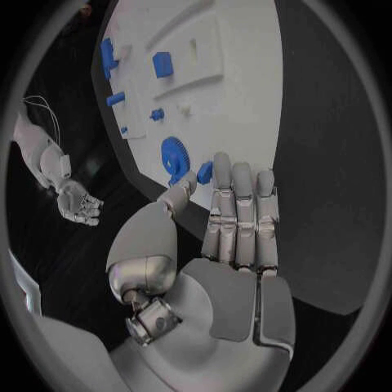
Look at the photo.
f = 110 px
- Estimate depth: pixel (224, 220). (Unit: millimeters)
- around 104 mm
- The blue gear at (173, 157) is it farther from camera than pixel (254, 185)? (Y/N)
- Y
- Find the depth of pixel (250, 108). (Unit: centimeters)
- around 8.3 cm
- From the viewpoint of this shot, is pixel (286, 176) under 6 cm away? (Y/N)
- N
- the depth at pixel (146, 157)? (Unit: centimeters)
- around 26.5 cm
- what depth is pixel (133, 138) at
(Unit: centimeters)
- around 25.7 cm
